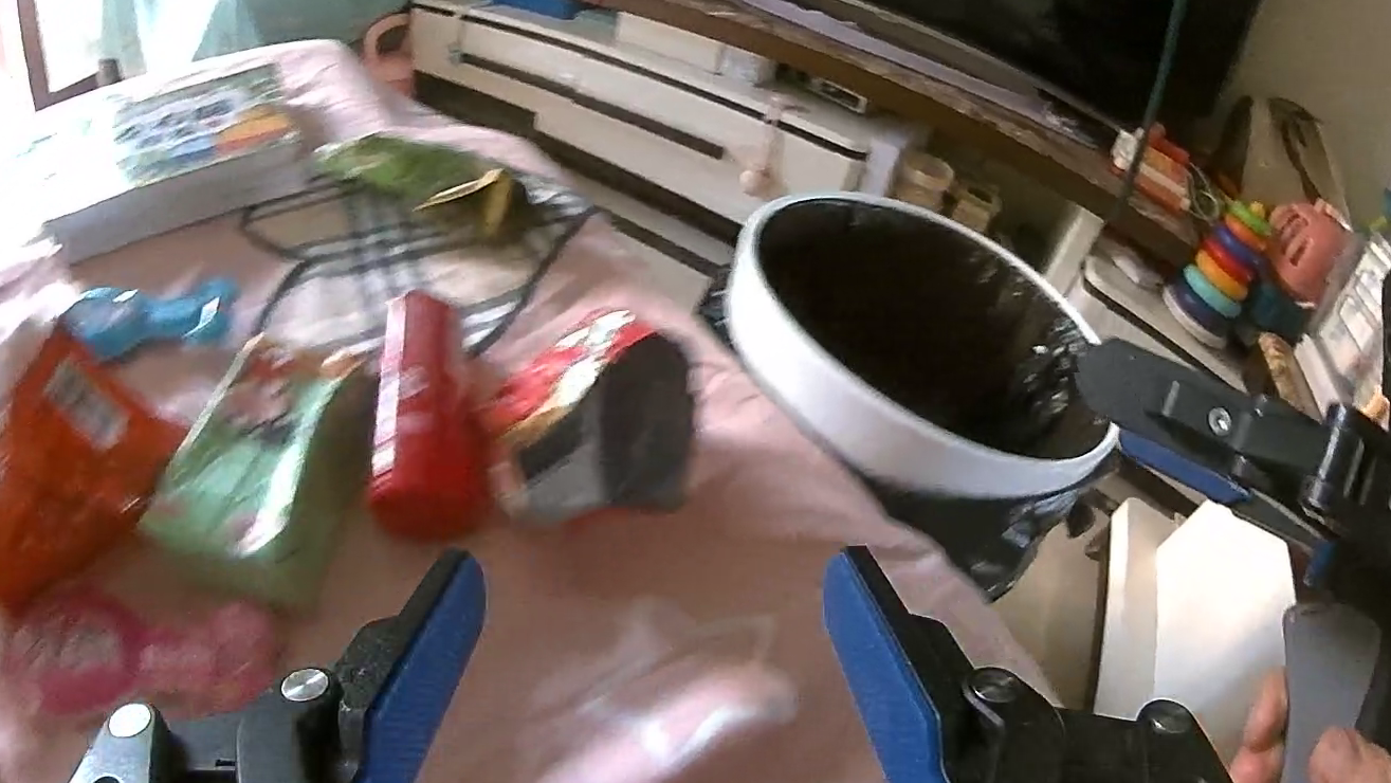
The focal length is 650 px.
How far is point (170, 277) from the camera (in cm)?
24.7
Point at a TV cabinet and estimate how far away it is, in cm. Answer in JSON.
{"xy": [680, 109], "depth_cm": 110.3}
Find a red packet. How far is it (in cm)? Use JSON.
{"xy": [416, 426], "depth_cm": 18.6}
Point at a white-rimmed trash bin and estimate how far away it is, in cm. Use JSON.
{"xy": [902, 426], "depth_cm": 20.9}
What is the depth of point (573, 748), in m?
0.151
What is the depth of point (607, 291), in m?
0.278
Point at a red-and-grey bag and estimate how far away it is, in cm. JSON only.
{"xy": [596, 426], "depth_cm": 16.2}
